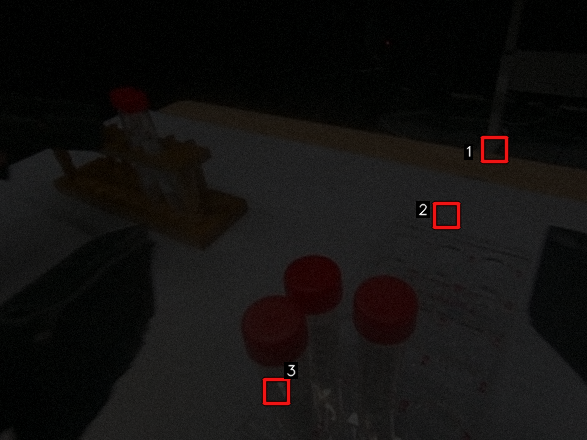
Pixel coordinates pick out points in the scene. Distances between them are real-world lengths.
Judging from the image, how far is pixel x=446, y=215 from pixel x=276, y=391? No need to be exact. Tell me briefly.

The straight-line distance between pixel x=446, y=215 and pixel x=276, y=391 is 0.3 m.

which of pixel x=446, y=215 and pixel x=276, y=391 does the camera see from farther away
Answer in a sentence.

Of pixel x=446, y=215 and pixel x=276, y=391, the more remote from the camera is pixel x=446, y=215.

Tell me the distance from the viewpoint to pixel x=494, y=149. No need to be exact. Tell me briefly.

Looking through the camera, pixel x=494, y=149 is about 1.6 m away.

